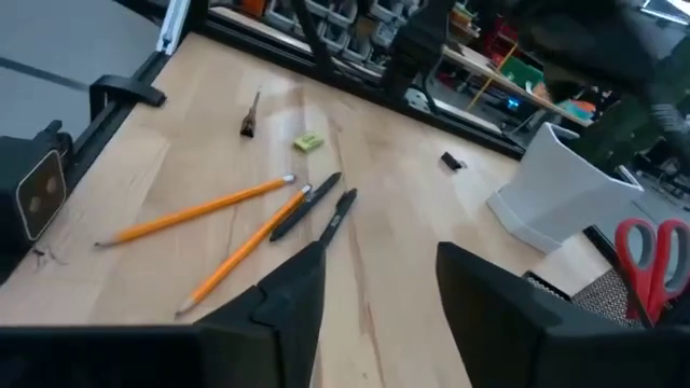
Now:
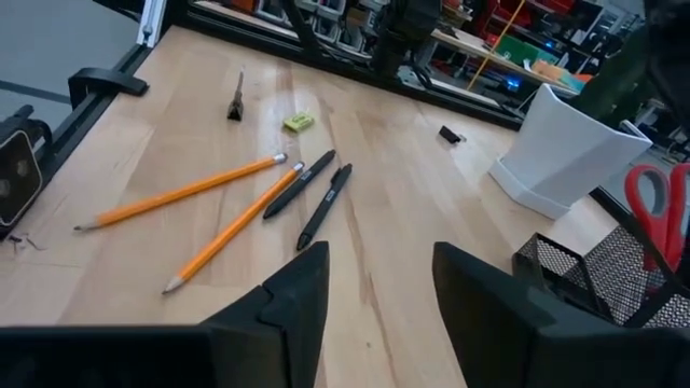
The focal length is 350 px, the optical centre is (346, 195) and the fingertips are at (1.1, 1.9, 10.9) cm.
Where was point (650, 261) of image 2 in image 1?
[633, 312]
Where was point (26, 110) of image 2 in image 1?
[55, 125]
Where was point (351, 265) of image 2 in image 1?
[352, 293]
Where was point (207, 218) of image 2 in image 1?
[219, 238]
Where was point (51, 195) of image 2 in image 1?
[72, 208]
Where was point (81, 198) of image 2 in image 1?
[100, 212]
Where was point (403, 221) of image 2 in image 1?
[403, 250]
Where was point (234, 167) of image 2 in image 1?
[245, 186]
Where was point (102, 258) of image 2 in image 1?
[120, 275]
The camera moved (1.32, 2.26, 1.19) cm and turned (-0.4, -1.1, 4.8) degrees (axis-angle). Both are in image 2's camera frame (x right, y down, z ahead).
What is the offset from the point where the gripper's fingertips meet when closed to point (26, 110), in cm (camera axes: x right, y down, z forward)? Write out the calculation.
Match in image 1: (55, 125)
Lens distortion: small
Without the rotation = (55, 125) rotated by (0.4, 1.1, -4.8) degrees = (61, 148)
Disparity in y = 148 − 110 = 38 px
Pixels from centre = 148 − 195 = -47 px
Depth = (focal length × move down − pixels from centre × move ahead) ÷ disparity = (350 × 2.26 − (-47) × 1.19) ÷ 38 = (791 − (-55.93)) ÷ 38 = 846.93 ÷ 38 = 22.3 cm
Right of the camera ≈ -20.7 cm
Down from the camera ≈ -5.5 cm
Offset = (right, down, depth) − fingertips = (-20.7, -5.5, 22.3) − (1.1, 1.9, 10.9) = (-21.8, -7.4, 11.4) cm
Between the fingers? no
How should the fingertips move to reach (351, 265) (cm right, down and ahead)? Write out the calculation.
Match in image 1: (352, 293)
Lens distortion: small
Without the rotation = (352, 293) rotated by (0.4, 1.1, -4.8) degrees = (367, 289)
Disparity in y = 289 − 265 = 24 px
Pixels from centre = 289 − 195 = 94 px
Depth = (focal length × move down − pixels from centre × move ahead) ÷ disparity = (350 × 2.26 − 94 × 1.19) ÷ 24 = (791 − 111.86) ÷ 24 = 679.14 ÷ 24 = 28.3 cm
Right of the camera = (x − centre x) × depth ÷ focal length = (351 − 346) × 28.3 ÷ 350 = 0.4 cm
Down from the camera = (y − centre y) × depth ÷ focal length = (265 − 195) × 28.3 ÷ 350 = 5.7 cm
Offset = (right, down, depth) − fingertips = (0.4, 5.7, 28.3) − (1.1, 1.9, 10.9) = (-0.7, 3.8, 17.4) cm
Between the fingers? no
